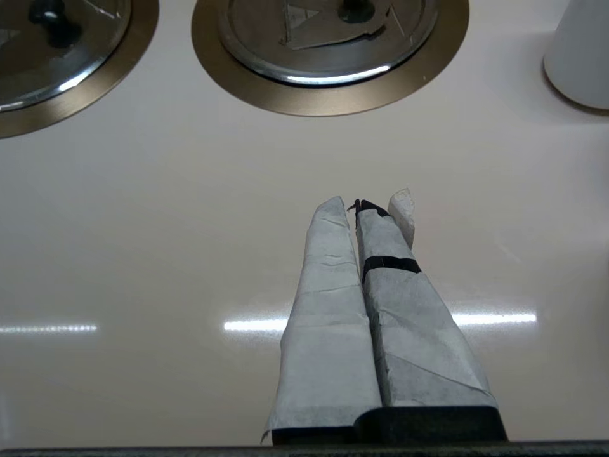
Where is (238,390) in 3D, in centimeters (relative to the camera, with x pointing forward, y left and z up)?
(30.7, 4.9, -12.1)

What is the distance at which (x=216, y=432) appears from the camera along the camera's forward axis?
29.8 centimetres

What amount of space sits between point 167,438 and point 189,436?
16mm

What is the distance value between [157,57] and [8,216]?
0.717 feet

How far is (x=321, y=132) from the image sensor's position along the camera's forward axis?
0.386 metres

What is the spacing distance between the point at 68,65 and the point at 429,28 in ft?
1.262

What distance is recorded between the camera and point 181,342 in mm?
325

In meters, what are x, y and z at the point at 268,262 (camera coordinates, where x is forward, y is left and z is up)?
(0.341, 0.029, -0.028)

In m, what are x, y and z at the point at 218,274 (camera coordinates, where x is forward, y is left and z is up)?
(0.342, 0.071, -0.038)

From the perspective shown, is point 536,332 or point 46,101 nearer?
point 536,332

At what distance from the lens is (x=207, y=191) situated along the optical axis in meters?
0.375

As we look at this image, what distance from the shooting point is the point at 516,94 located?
14.85 inches

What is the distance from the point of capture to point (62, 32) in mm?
471

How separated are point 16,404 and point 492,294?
1.245ft

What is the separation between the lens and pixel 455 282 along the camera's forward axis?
12.52 inches

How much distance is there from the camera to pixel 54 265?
36.2cm

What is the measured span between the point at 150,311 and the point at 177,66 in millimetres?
263

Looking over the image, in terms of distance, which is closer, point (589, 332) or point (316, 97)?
point (589, 332)

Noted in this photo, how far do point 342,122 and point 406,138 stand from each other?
6.2 cm

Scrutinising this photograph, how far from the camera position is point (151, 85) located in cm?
43.5

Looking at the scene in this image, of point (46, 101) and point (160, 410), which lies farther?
point (46, 101)
